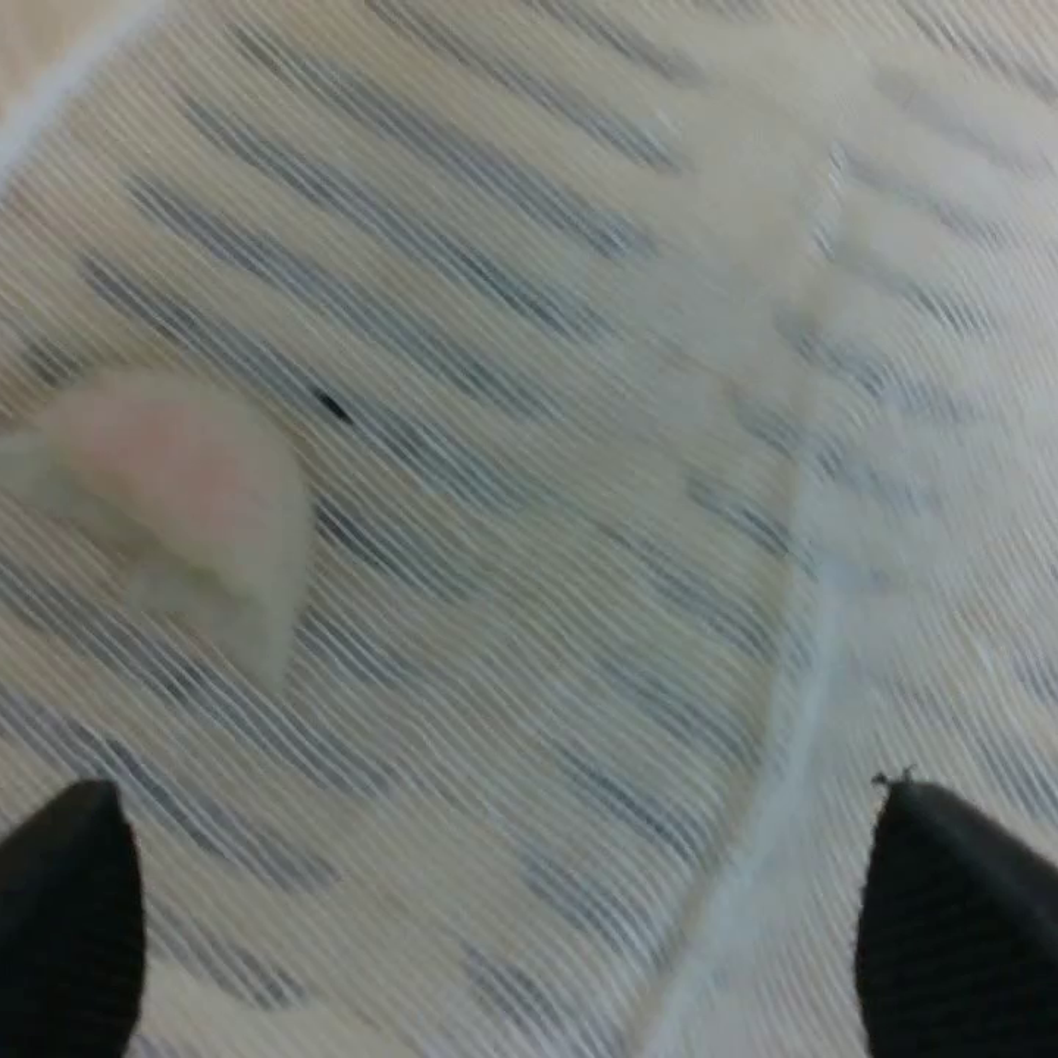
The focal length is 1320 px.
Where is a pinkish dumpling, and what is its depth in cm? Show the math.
Location: (153, 460)
Opposite edges: (67, 392), (301, 599)
Apparent span = √((301 − 67)² + (599 − 392)²) = 312 px
Physical span ≈ 4.1 cm
Distance from the camera = focal length × physical span ÷ apparent span = 1320 × 4.1 ÷ 312 = 17.3 cm
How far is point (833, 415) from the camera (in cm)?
18.3
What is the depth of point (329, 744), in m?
0.17
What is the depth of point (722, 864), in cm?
16.5
